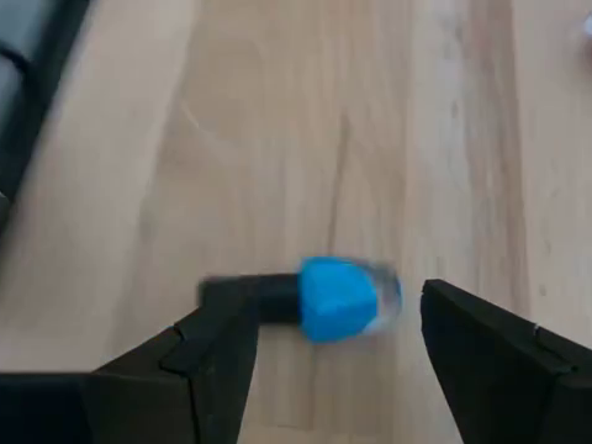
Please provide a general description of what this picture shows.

The picture shows a slightly blurred view of a small object with a dark end, a blue section and a clear tip lying on a light wooden surface, with a gripper's two fingers in the foreground.

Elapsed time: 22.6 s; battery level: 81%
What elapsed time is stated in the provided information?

The stated elapsed time is 22.6 s.

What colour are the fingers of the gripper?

The fingers of the gripper are black.

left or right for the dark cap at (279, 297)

left

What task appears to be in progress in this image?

The gripper appears to be approaching a small object on the surface, possibly to pick it up.

